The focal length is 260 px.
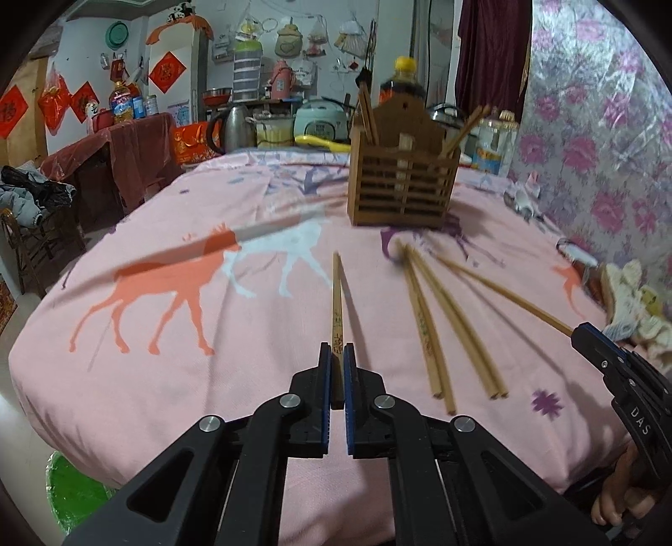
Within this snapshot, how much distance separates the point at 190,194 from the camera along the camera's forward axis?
432mm

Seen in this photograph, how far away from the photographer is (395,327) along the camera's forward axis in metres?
0.21

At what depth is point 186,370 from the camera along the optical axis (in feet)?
0.53

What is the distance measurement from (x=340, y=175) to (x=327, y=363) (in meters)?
0.52

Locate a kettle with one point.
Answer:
(233,126)

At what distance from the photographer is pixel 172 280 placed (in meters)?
0.24

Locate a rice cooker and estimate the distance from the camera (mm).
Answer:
[321,120], 823 mm

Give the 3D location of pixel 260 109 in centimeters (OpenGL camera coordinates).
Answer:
(-64.1, 147.3, -172.5)

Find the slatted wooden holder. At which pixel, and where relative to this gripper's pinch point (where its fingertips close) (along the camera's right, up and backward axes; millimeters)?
[403, 185], offset (91, 172, -195)

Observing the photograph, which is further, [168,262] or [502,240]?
[502,240]

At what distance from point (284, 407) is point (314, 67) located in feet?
8.71

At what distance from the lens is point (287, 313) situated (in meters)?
0.22

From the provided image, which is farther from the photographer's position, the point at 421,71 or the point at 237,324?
the point at 421,71

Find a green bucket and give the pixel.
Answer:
(76,492)

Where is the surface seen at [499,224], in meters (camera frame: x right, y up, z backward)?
(0.310, 0.119, -0.415)

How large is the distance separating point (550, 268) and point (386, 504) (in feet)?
1.35

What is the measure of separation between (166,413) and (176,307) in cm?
10.7

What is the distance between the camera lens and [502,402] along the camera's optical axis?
155 millimetres

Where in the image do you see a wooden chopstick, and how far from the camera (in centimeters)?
(337, 294), 23.9 centimeters

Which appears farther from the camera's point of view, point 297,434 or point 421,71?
point 421,71

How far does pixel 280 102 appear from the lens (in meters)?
1.68

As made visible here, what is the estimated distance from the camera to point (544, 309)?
9.47 inches
